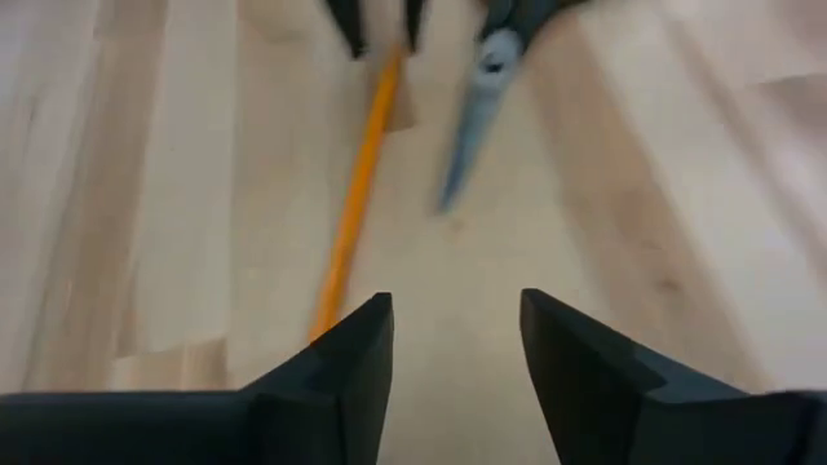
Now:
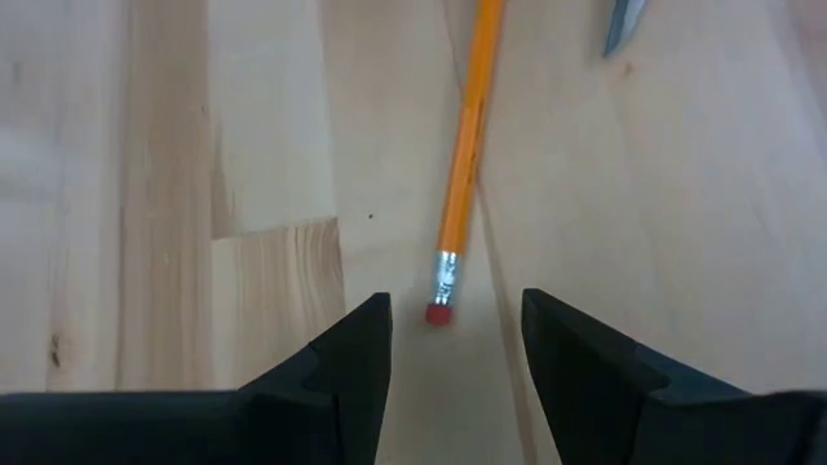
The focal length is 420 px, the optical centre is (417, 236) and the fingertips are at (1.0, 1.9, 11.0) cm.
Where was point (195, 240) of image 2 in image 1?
[101, 361]
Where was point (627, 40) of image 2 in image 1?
[457, 197]
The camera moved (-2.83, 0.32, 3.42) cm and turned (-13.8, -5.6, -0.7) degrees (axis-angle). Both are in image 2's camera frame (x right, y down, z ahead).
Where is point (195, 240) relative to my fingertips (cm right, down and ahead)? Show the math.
Match in image 1: (101, 361)
Lens distortion: small, but the point shifts too little to triangulate reliably
Estimated depth ≈ 12.4 cm
Right of the camera = (x - centre x) · depth / focal length = (195 - 417) · 12.4 / 420 = -6.6 cm
Down from the camera = (y - centre y) · depth / focal length = (240 - 236) · 12.4 / 420 = 0.1 cm
Offset = (right, down, depth) - fingertips = (-6.6, 0.1, 12.4) - (1.0, 1.9, 11.0) = (-7.6, -1.8, 1.4) cm
If I closed now, would that point be between the fingertips? no
